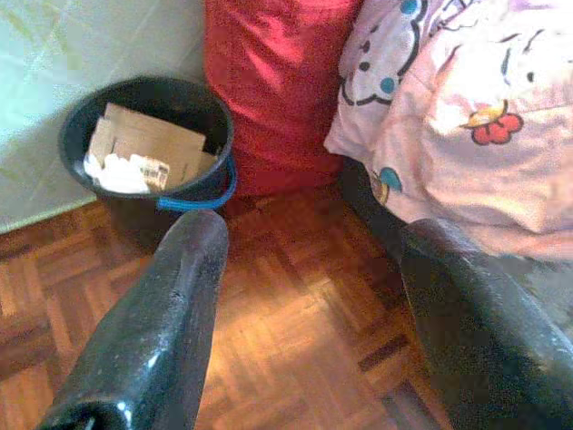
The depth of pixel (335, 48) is 71cm.
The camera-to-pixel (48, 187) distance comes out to 81cm.
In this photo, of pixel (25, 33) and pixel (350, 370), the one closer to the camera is pixel (25, 33).
